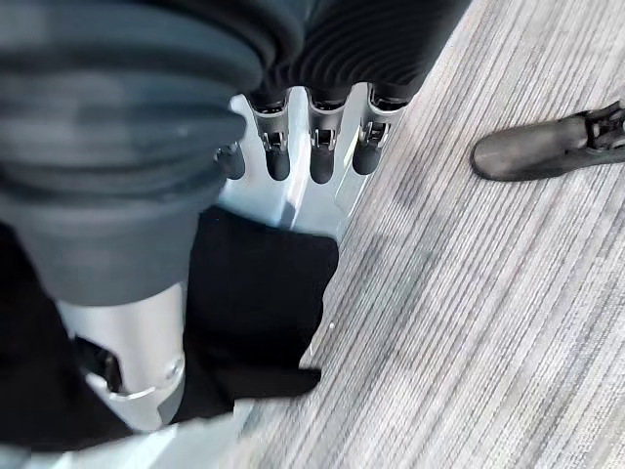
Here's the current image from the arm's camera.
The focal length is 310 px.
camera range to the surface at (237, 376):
6.6 inches
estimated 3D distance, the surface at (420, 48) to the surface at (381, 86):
0.8 inches
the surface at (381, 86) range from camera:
3.5 inches
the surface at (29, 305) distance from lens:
4.6 inches
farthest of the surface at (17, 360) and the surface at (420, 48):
The surface at (17, 360)
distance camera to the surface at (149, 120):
1.5 inches
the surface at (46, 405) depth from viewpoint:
4.6 inches
